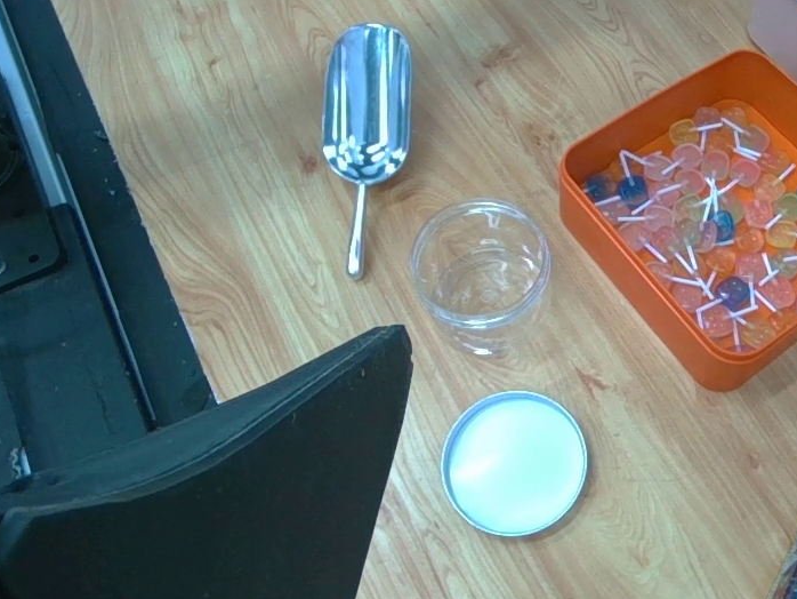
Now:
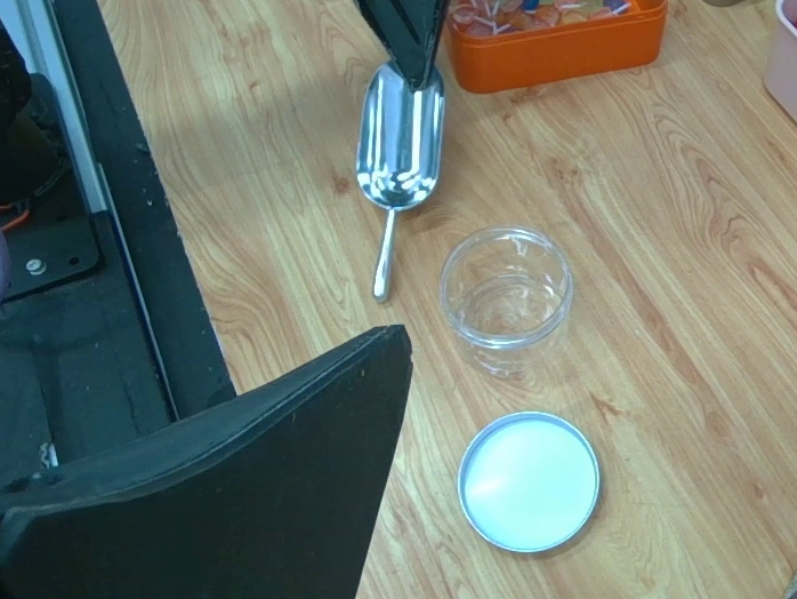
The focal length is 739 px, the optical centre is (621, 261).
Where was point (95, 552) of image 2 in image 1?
on the gripper
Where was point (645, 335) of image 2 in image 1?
[631, 305]
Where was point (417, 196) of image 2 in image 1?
[387, 169]
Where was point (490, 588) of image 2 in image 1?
[479, 573]
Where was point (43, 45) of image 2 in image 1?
out of view
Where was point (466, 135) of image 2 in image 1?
[436, 104]
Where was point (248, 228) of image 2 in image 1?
[214, 214]
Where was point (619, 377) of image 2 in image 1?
[605, 350]
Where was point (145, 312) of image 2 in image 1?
[112, 307]
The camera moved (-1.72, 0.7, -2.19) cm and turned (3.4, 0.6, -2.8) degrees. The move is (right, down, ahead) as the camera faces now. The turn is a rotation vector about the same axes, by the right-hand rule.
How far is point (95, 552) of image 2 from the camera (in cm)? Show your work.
Same point in image 1: it moves with the camera, so can't triangulate
Estimated depth ≈ 6.3 cm
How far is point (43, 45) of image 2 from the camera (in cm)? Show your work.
Same point in image 1: out of view, so can't triangulate
Estimated depth ≈ 59.1 cm
